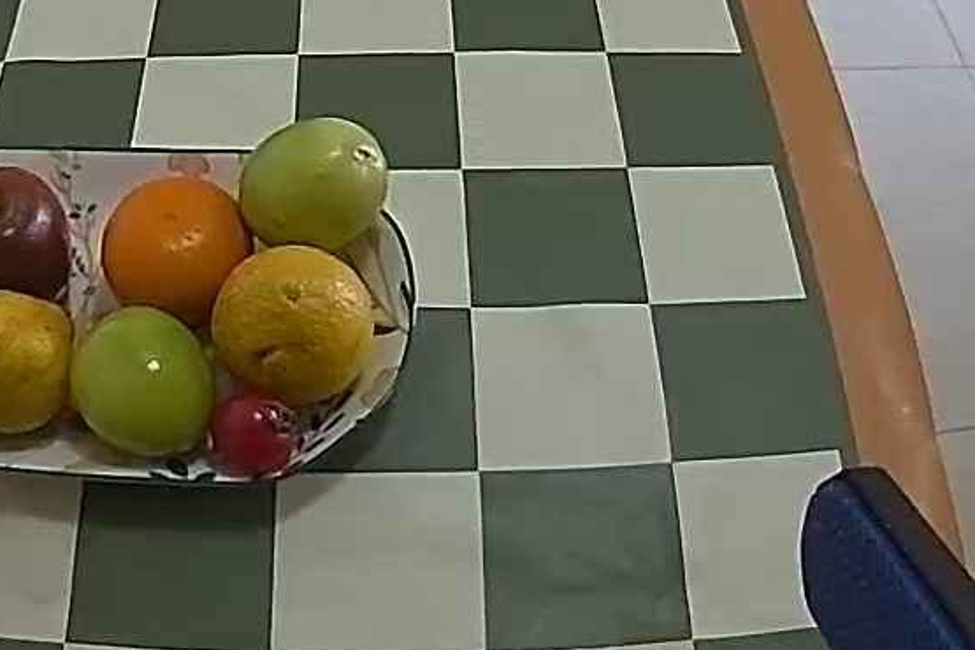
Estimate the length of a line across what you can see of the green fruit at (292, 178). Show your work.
Actual size ≈ 5.9 cm
Opposite edges: (241, 172), (387, 190)
Size in pixels = √((387 - 241)² + (190 - 172)²) = 147 px
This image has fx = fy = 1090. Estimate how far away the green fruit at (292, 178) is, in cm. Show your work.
Distance = focal length · actual size / size in pixels = 1090 · 5.9 / 147 = 43.7 cm
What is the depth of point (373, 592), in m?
0.390
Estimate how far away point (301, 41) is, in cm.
56.3
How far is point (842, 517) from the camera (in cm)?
10.0
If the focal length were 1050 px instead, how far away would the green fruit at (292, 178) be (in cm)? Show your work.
Distance = focal length · actual size / size in pixels = 1050 · 5.9 / 147 = 42.1 cm
